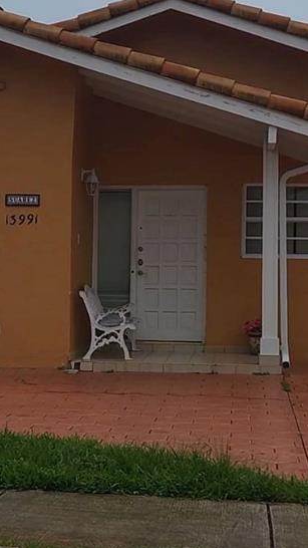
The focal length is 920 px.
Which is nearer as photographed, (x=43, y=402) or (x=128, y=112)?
(x=43, y=402)

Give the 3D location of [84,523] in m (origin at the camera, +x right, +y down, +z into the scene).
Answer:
(-0.39, 1.38, 5.13)

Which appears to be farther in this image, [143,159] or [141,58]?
[143,159]

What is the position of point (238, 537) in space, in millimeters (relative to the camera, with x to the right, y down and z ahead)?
(440, 1383, 4915)

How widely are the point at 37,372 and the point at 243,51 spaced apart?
16.8 feet

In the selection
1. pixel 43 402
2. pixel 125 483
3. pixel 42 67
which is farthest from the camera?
pixel 42 67

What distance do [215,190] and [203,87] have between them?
2.55 meters

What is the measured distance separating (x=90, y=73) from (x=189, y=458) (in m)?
5.92

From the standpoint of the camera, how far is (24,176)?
10995 mm

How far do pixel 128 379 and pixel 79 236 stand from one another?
2.19m

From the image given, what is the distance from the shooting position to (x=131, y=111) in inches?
491

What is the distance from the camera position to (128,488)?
19.0 ft

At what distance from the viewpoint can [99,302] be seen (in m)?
12.5

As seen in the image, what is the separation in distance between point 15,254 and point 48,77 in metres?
2.16

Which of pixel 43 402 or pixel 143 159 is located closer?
pixel 43 402

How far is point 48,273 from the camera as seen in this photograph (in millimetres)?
11001

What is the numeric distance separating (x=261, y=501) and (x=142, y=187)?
7.38m

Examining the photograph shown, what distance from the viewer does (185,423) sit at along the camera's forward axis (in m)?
8.05

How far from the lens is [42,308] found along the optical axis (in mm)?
11016

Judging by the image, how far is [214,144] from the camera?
1234 centimetres

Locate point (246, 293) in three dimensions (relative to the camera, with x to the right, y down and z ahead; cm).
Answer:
(123, 26, 1238)

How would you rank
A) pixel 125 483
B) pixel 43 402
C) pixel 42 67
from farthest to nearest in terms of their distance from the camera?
1. pixel 42 67
2. pixel 43 402
3. pixel 125 483

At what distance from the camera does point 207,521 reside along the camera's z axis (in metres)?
5.20
